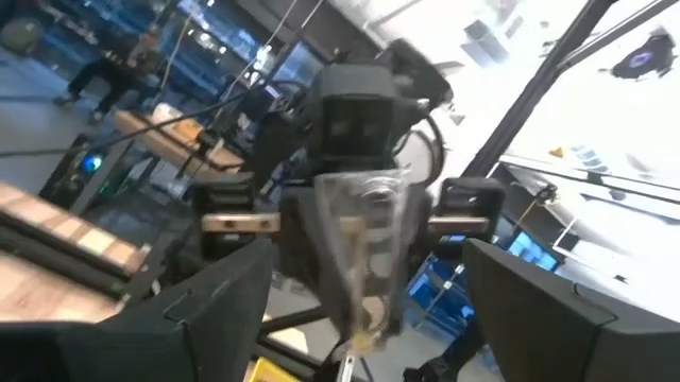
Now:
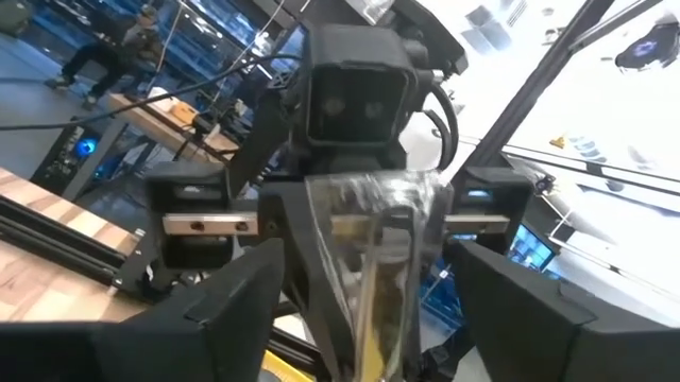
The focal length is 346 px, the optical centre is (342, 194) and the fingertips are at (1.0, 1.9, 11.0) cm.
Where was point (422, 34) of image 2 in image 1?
[417, 71]
